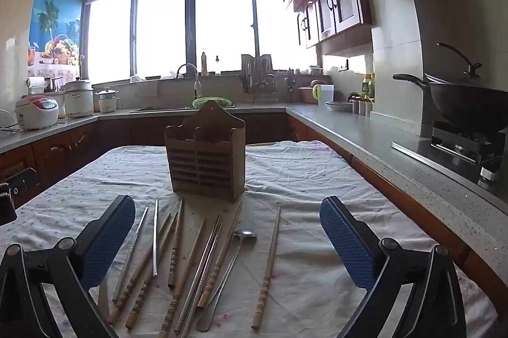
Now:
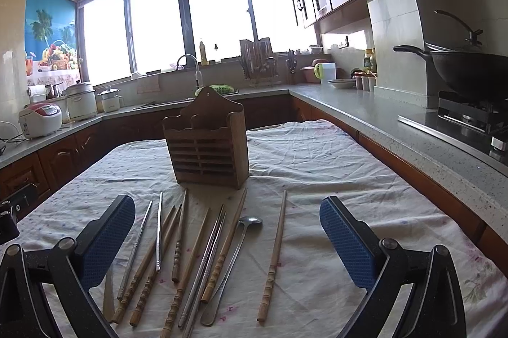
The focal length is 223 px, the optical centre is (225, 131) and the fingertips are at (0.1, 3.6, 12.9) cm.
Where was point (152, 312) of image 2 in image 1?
[148, 316]
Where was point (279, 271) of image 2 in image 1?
[273, 283]
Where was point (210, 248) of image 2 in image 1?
[205, 257]
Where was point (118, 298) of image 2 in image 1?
[113, 300]
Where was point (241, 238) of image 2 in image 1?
[236, 250]
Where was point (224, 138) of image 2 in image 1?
[224, 152]
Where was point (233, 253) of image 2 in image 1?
[229, 263]
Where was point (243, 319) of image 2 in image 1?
[238, 327]
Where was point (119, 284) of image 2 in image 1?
[114, 287]
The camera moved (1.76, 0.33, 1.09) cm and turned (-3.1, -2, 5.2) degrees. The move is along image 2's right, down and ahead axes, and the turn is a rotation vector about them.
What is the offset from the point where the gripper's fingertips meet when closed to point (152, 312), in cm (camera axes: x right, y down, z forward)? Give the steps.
Same point in image 1: (148, 316)
Lens distortion: too large to triangulate
Estimated depth ≈ 15.7 cm
Right of the camera ≈ -7.3 cm
Down from the camera ≈ 18.1 cm
From the fingertips = (right, down, depth) - fingertips = (-7.3, 18.1, 15.7) - (0.1, 3.6, 12.9) = (-7.4, 14.5, 2.8) cm
Would closing now pinch that exact spot? no
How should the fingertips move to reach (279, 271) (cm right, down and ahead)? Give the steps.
Same point in image 1: (273, 283)
Lens distortion: too large to triangulate
Estimated depth ≈ 20.0 cm
Right of the camera ≈ 5.8 cm
Down from the camera ≈ 15.1 cm
From the fingertips = (right, down, depth) - fingertips = (5.8, 15.1, 20.0) - (0.1, 3.6, 12.9) = (5.7, 11.5, 7.1) cm
Would closing now pinch that exact spot? no
